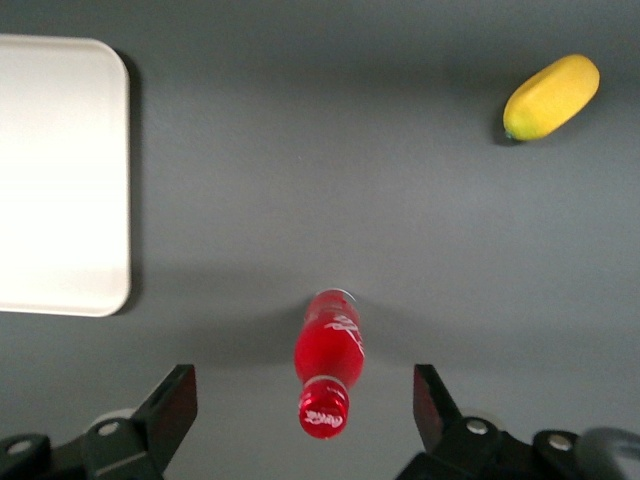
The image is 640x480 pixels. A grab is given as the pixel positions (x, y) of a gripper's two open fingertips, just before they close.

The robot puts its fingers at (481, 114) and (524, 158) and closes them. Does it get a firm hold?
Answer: No

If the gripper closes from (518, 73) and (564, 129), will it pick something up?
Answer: Yes

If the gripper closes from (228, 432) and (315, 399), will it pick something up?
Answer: No

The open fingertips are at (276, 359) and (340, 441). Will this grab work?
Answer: Yes

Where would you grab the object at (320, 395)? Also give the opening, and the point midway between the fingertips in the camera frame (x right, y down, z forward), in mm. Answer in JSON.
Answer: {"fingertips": [[267, 367], [383, 382]], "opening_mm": 71, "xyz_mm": [0, 82, 234]}

